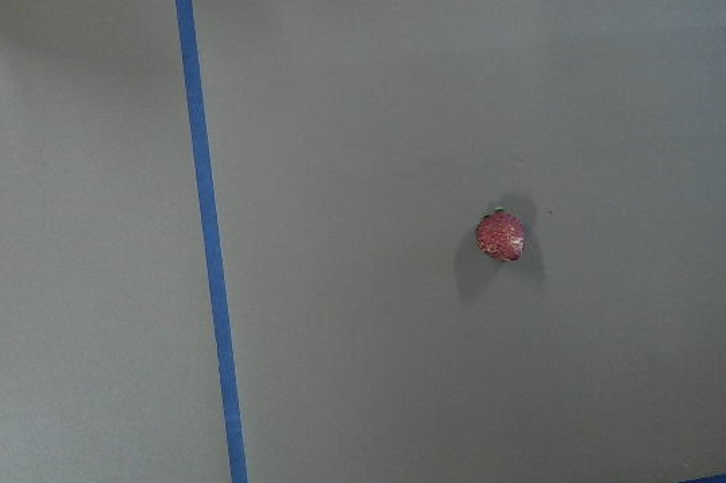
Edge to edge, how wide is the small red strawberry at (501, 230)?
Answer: Something like 30 millimeters.
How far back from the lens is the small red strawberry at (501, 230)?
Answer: I'd estimate 389 millimeters.
